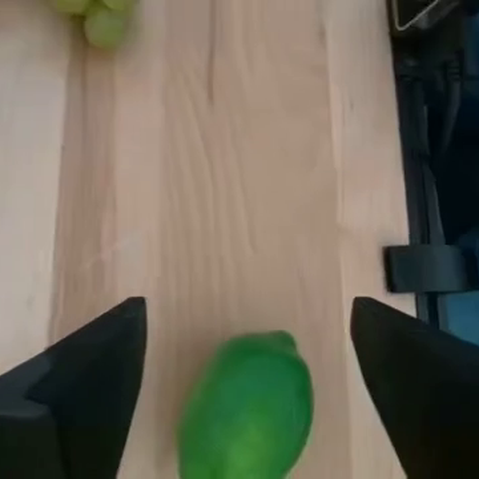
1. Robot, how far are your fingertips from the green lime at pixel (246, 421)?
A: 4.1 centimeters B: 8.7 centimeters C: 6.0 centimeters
C
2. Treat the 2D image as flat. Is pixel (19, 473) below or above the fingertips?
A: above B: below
B
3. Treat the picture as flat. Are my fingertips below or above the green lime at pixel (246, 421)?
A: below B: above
B
